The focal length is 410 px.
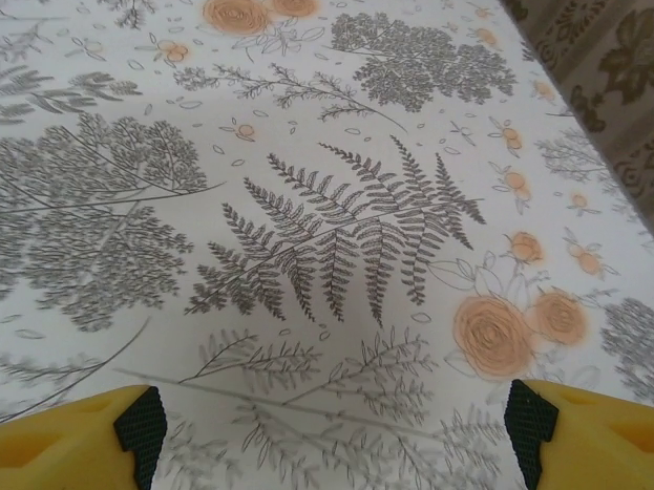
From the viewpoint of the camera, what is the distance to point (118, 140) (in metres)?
0.196

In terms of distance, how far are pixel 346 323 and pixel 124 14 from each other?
0.706ft

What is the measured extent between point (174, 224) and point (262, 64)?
115mm

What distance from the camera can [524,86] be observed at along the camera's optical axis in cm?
28.3

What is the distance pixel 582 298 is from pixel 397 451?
5.10 inches

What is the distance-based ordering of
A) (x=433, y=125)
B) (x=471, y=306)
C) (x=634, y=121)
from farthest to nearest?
1. (x=634, y=121)
2. (x=433, y=125)
3. (x=471, y=306)

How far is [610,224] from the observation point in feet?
0.791

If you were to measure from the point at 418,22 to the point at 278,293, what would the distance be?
22.9 centimetres

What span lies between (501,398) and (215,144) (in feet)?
0.590

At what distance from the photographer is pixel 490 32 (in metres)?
0.304

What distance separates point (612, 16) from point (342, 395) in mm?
357

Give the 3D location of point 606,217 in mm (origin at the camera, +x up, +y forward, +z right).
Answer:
(16, 242, 168)

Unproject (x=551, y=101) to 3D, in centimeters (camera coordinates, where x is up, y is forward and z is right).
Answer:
(10.0, 28.2, 15.7)

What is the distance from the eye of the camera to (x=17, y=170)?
0.586 feet

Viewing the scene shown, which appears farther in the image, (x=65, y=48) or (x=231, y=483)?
(x=65, y=48)

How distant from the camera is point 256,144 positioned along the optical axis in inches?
8.35

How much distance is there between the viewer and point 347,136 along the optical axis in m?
0.228

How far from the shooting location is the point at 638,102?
0.306 metres

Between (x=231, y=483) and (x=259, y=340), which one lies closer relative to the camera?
(x=231, y=483)

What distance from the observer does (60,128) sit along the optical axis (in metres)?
0.192

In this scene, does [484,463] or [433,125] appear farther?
[433,125]

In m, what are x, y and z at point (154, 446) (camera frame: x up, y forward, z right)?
(-0.045, 0.091, -0.038)

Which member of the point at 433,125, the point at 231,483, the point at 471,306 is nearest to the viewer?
the point at 231,483
